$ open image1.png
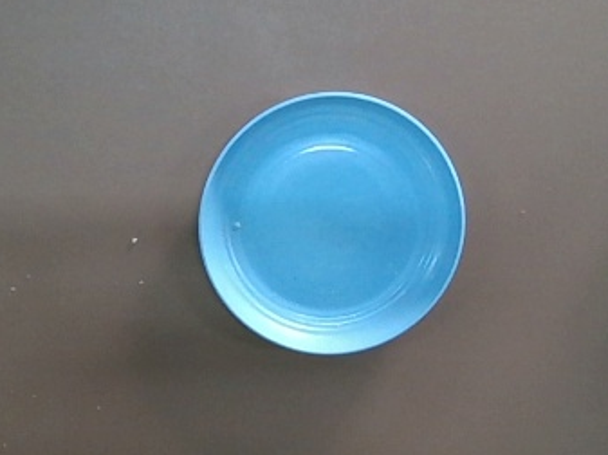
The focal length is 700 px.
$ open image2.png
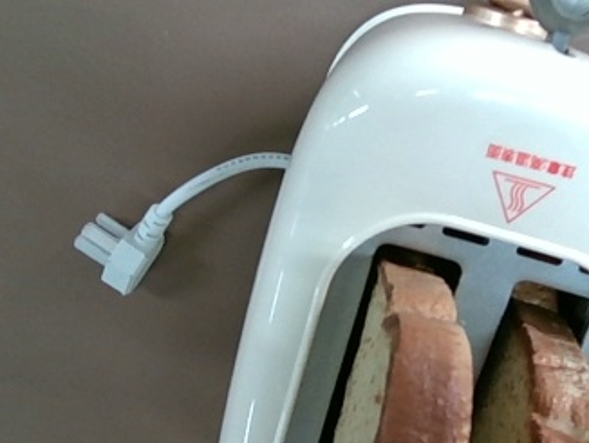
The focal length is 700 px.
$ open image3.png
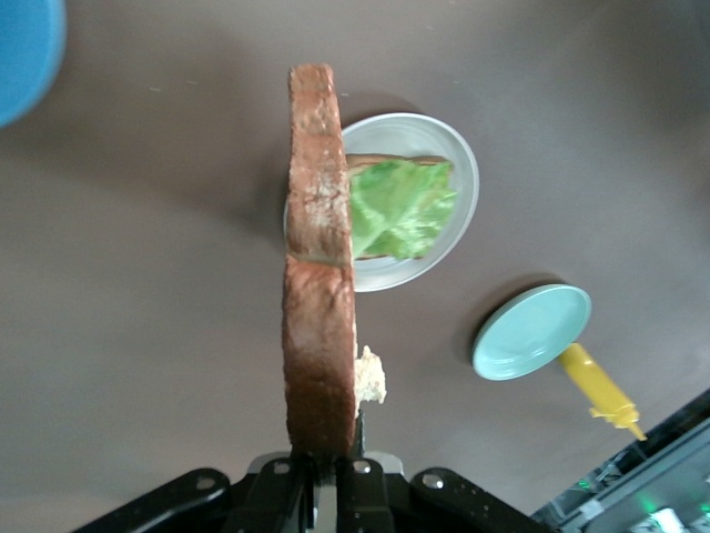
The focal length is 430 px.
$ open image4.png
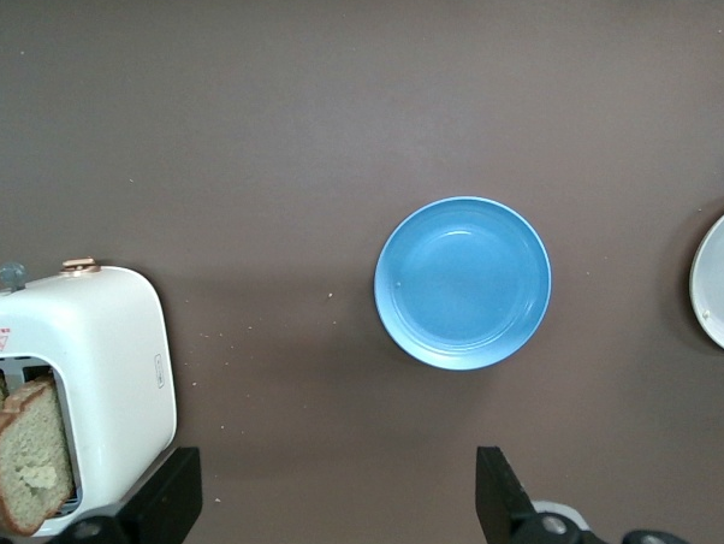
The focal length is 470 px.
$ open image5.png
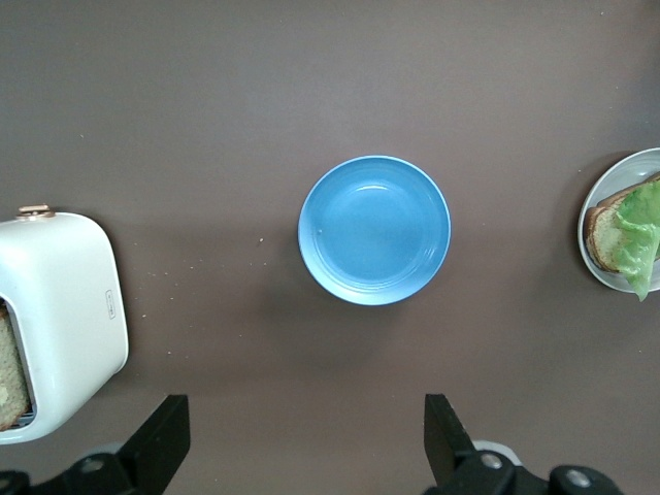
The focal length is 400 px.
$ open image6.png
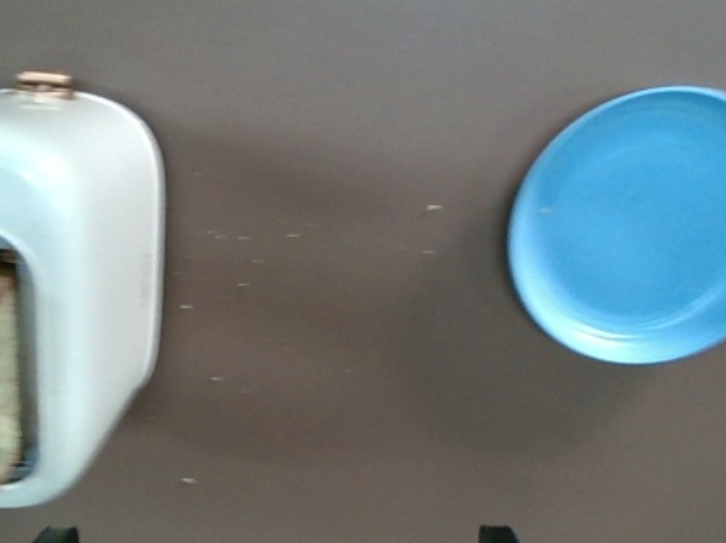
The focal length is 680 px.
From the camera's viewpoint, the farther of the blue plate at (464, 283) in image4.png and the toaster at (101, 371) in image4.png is the blue plate.
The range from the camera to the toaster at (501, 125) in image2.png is 18cm.
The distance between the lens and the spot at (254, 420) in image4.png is 57cm.
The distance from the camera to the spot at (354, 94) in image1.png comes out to 53cm.
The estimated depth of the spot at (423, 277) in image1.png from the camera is 54cm.
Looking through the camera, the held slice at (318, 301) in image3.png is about 10cm away.
